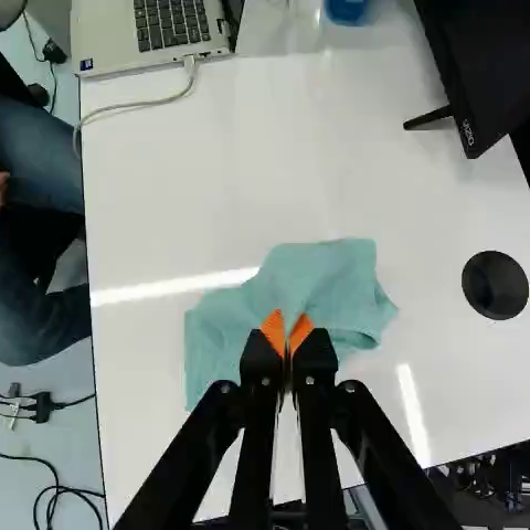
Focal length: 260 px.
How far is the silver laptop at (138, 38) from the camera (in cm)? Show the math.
Actual span ≈ 22.6 cm
Edge pixels: (71, 38), (228, 38)
Span in pixels = 228 - 71 = 157 px
Depth = focal length × actual span / span in pixels = 260 × 22.6 / 157 = 37.4 cm
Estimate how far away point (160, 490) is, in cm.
8.4
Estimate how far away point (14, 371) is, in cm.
101.9
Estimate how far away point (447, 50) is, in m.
0.324
